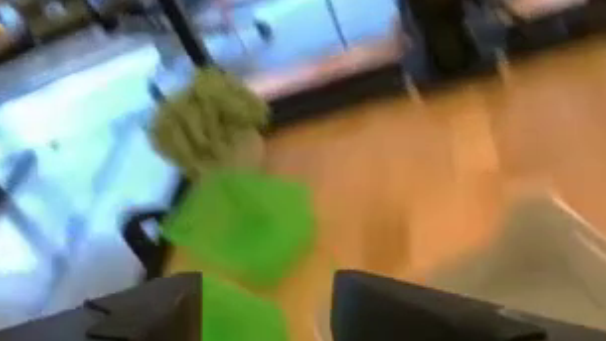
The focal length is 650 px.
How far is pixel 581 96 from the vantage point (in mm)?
782

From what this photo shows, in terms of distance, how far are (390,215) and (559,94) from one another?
0.25 metres

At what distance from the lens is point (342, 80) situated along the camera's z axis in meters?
1.00

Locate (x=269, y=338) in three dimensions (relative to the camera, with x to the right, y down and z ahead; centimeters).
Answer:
(-3.4, 16.1, 61.1)

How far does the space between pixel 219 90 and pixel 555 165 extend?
0.41 m

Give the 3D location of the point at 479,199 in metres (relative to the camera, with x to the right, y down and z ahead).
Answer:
(0.182, 0.031, 0.709)

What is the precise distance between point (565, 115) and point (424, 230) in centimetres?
21.4

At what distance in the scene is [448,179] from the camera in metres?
0.76

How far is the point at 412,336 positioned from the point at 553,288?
0.52 m

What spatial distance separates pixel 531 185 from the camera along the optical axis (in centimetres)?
69.5

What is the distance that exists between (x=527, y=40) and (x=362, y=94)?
0.737ft

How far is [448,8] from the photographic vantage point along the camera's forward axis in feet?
2.66

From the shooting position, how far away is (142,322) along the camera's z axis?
2.64 inches

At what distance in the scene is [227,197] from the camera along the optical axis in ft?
2.77

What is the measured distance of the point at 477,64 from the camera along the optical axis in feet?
2.87

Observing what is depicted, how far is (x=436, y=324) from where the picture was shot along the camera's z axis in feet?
0.26

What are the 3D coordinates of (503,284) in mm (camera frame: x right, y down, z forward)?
(171, 100, 585)

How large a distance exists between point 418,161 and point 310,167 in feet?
0.51
